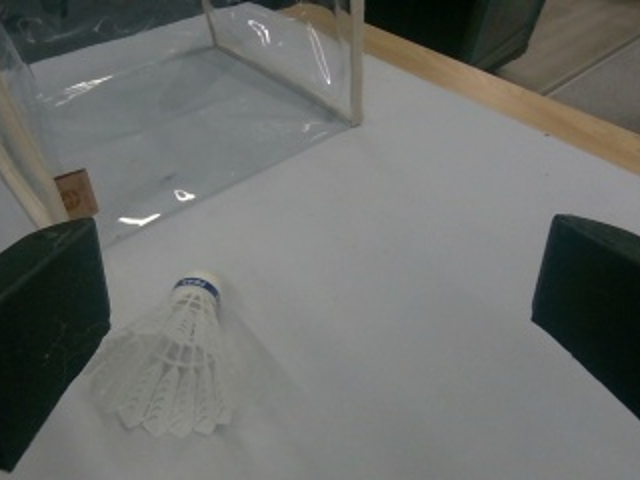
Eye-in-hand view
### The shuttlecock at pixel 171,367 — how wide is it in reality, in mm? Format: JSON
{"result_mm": 63}

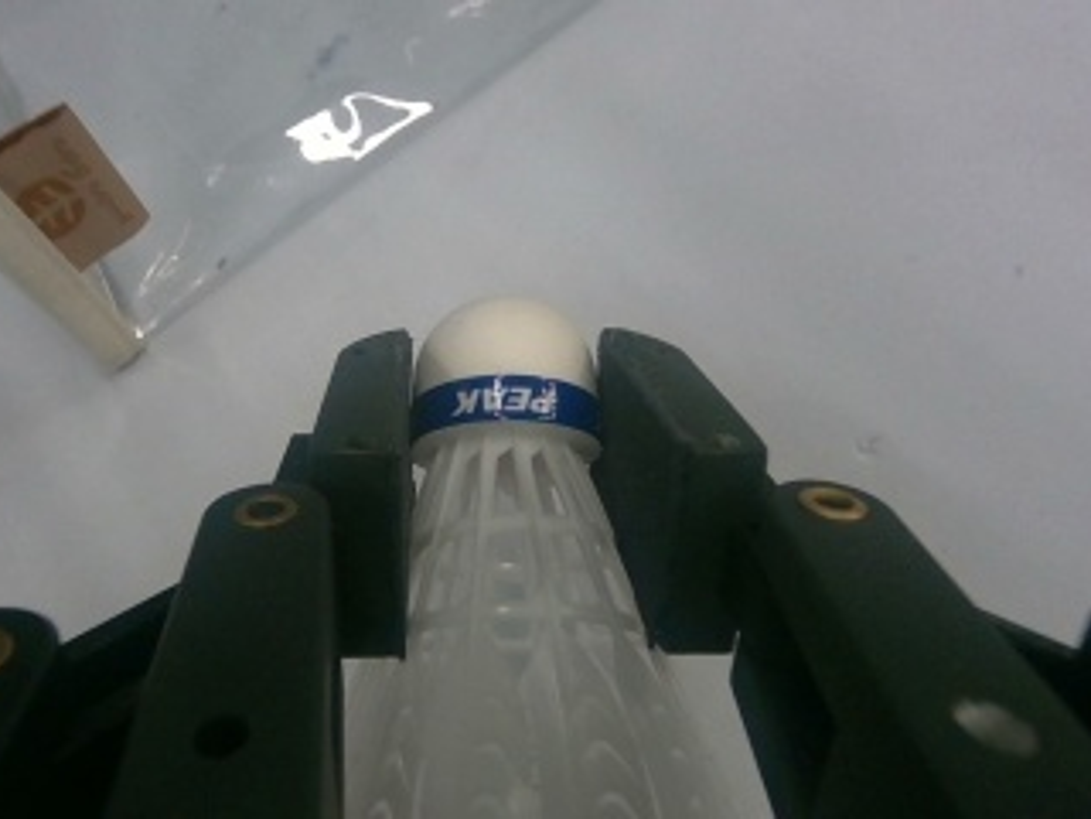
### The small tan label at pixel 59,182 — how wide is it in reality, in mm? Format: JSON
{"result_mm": 17}

